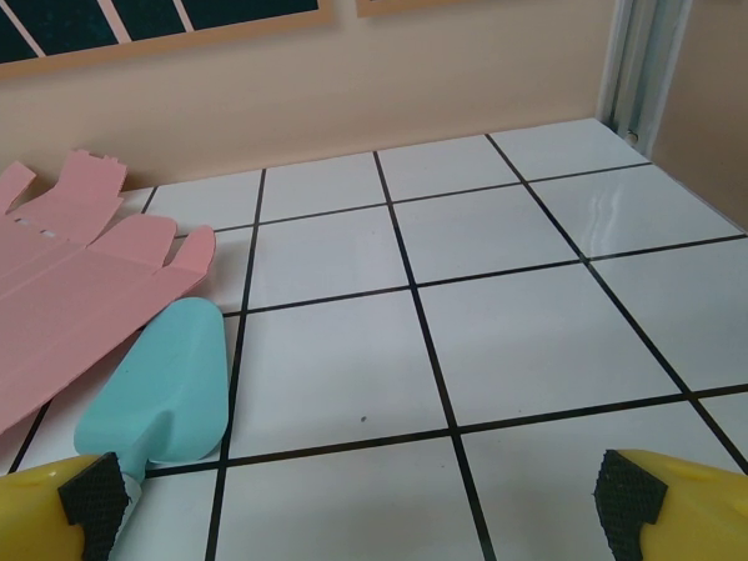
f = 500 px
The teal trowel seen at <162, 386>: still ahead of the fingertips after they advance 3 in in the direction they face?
yes
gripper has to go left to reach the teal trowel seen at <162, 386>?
yes
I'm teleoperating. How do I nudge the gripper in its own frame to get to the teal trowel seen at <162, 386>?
3.5 in to the left, 2.7 in down, 4.7 in forward
